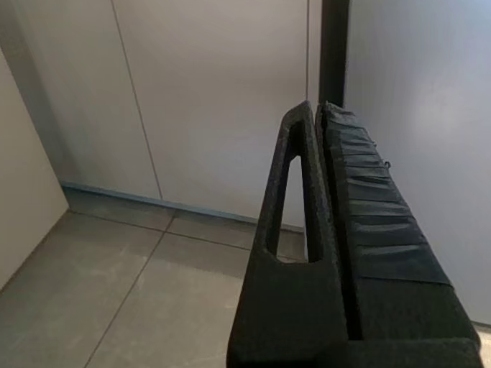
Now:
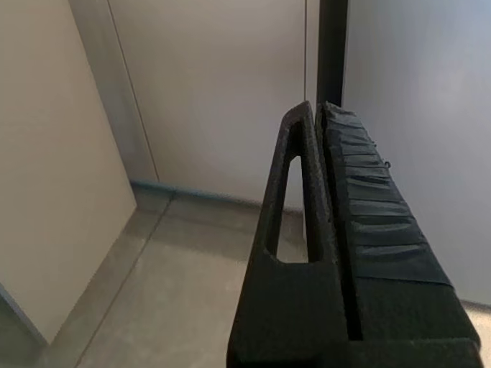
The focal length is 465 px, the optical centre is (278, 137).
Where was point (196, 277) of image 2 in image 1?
[197, 294]
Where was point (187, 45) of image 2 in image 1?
[192, 64]
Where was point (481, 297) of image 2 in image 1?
[483, 318]
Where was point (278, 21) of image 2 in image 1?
[281, 40]
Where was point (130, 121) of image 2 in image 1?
[135, 138]
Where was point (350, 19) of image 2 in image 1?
[350, 38]
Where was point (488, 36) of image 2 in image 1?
[483, 54]
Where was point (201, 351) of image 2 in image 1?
out of view
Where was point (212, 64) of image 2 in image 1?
[216, 82]
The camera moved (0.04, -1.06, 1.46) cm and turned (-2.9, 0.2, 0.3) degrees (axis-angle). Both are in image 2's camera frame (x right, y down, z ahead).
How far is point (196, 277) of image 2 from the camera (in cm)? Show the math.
Same point in image 1: (197, 294)
Lens distortion: small
Corrected for the turn = (197, 294) rotated by (2.9, -0.2, -0.3) degrees = (197, 269)
Disparity in y = 269 - 277 = -8 px, too small to triangulate
Depth by eye ≈ 92.6 cm
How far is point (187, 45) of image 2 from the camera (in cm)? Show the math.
Same point in image 1: (192, 64)
Lens distortion: small
Corrected for the turn = (192, 64) rotated by (2.9, -0.2, -0.3) degrees = (189, 40)
Disparity in y = 40 - 45 = -5 px, too small to triangulate
Depth by eye ≈ 72.5 cm
